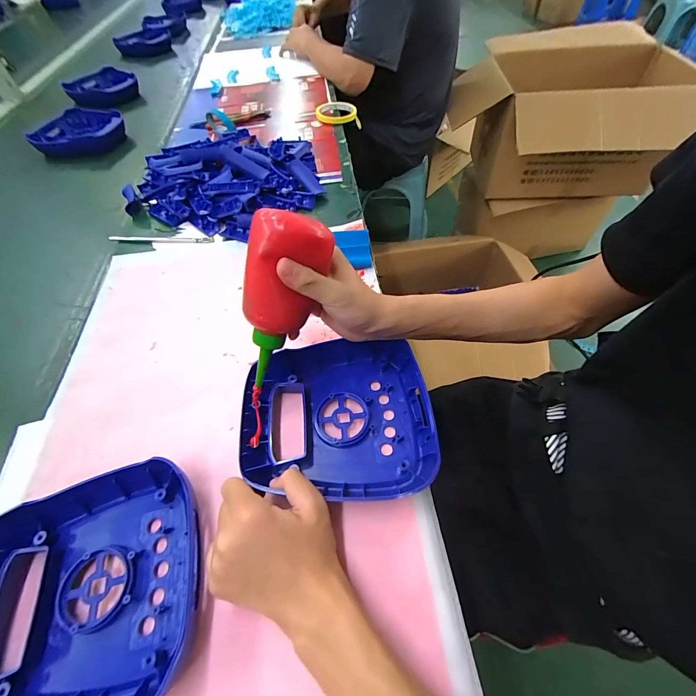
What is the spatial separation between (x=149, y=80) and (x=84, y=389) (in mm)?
1176

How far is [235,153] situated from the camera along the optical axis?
58.2 cm

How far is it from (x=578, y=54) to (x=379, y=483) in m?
1.647

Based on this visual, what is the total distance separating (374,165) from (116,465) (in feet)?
3.745

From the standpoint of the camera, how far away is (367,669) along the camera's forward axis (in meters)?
0.208

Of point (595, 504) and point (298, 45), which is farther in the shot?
point (298, 45)

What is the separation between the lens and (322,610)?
22.7 cm

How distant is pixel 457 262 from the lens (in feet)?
3.995

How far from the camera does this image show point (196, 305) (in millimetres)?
460

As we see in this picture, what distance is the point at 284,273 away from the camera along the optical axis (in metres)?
0.255

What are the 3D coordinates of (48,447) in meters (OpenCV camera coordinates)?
(-0.317, 0.105, 0.353)

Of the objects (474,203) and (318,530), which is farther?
(474,203)

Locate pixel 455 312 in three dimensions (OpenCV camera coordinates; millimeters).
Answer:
(110, -37, 342)

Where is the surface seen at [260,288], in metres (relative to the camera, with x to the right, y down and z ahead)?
(-0.069, -0.047, 0.262)

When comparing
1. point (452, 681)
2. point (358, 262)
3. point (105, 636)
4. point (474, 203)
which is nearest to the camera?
point (452, 681)

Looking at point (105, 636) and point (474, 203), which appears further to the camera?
point (474, 203)

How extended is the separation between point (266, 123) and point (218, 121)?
0.350ft

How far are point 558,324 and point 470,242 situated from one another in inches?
35.10

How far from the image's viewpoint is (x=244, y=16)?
1.238 m

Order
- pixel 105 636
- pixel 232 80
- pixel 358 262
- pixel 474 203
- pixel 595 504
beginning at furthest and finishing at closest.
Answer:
pixel 474 203 > pixel 232 80 > pixel 358 262 > pixel 595 504 > pixel 105 636

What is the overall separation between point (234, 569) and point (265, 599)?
31 mm

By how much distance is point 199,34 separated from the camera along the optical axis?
1.328m

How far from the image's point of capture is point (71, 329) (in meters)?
0.467
